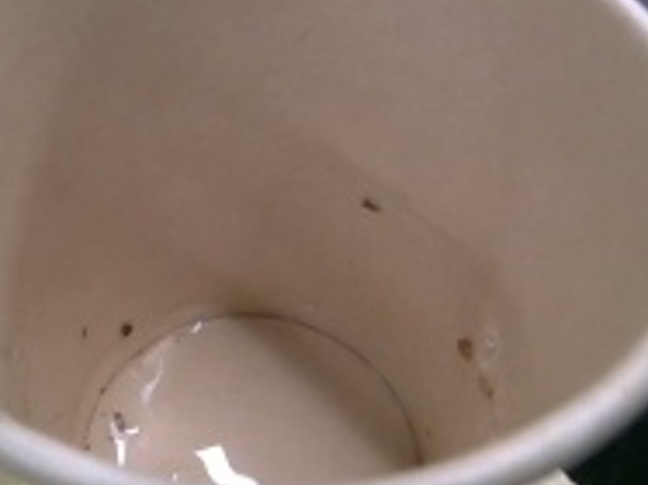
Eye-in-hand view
<question>which of point (x=552, y=202) and point (x=400, y=154) does the camera see from farther away</question>
<answer>My answer is point (x=400, y=154).</answer>
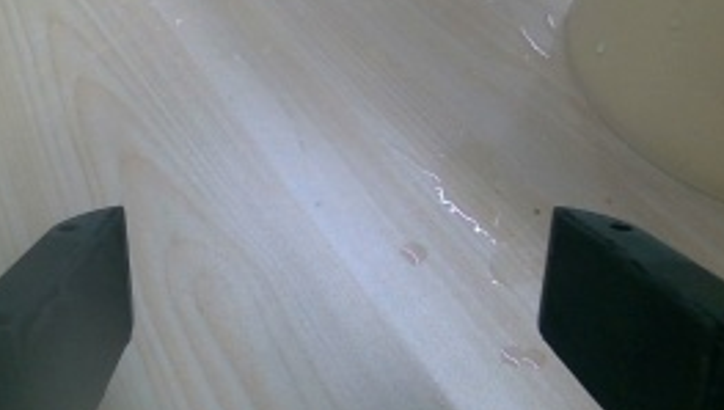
<question>which of point (x=378, y=279) and point (x=637, y=304) does the camera see from farther away</question>
<answer>My answer is point (x=378, y=279).</answer>
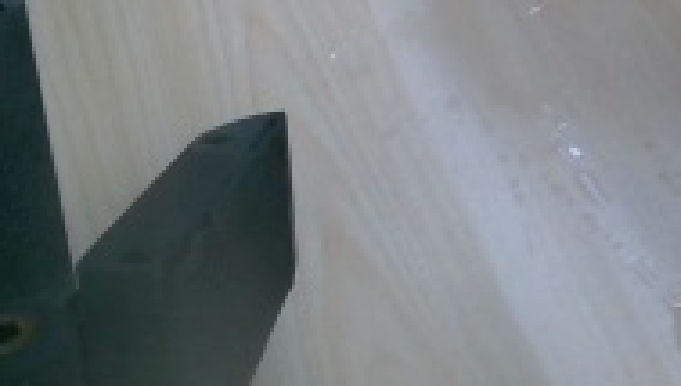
<question>which of point (x=250, y=193) and point (x=340, y=117) does the camera see from farther away</question>
<answer>My answer is point (x=340, y=117).</answer>
